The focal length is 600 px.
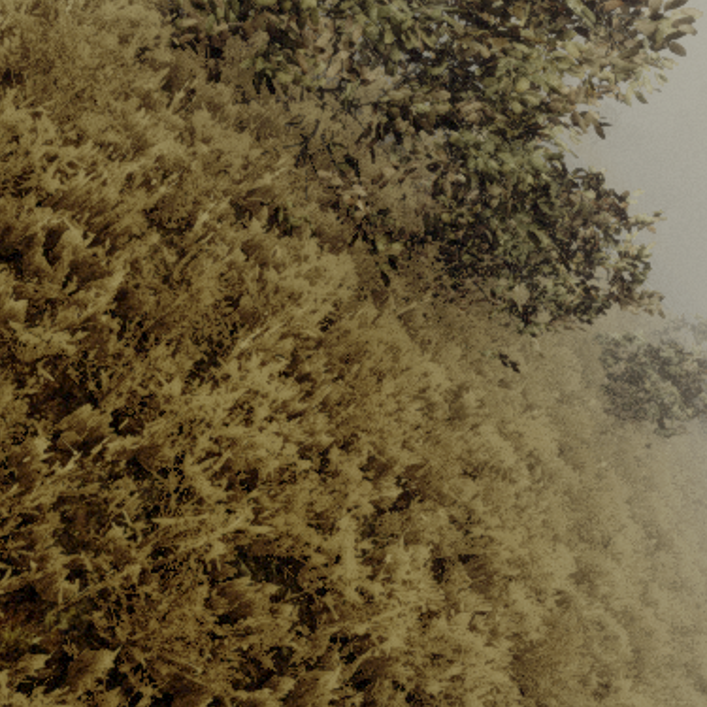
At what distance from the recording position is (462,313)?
6434mm

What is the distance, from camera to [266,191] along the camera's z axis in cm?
515

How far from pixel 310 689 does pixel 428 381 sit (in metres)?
3.01

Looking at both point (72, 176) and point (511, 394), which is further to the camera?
point (511, 394)

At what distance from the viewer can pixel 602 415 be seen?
31.8ft

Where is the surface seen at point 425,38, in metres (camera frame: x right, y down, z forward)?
(0.57, -2.49, 4.72)

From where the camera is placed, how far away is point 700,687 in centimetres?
855

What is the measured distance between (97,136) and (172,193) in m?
0.64

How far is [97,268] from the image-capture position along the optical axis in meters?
3.46

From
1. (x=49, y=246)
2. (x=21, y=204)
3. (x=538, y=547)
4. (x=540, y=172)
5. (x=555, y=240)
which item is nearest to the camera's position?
(x=21, y=204)

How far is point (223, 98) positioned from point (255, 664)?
4.42m

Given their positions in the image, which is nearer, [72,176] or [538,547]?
[72,176]

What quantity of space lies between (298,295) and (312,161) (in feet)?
6.47

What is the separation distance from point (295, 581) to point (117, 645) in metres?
1.24

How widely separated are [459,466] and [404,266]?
7.12 feet

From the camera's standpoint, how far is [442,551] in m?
4.89

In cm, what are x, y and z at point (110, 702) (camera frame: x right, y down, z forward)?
(-85, 121, 212)

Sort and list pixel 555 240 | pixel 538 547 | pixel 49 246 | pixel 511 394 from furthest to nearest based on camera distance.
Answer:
pixel 511 394 → pixel 555 240 → pixel 538 547 → pixel 49 246

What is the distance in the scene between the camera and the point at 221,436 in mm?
3574

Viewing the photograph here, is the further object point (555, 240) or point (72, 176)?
point (555, 240)

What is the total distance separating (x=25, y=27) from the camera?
11.4ft

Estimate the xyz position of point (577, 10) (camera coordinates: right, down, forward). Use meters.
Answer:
(1.48, -2.26, 3.93)

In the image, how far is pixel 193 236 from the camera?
14.2ft
